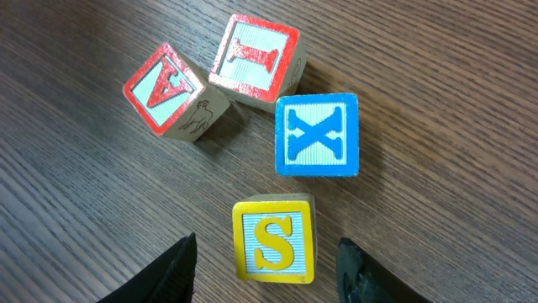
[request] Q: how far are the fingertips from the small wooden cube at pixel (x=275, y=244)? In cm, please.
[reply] Approximately 0.6 cm.
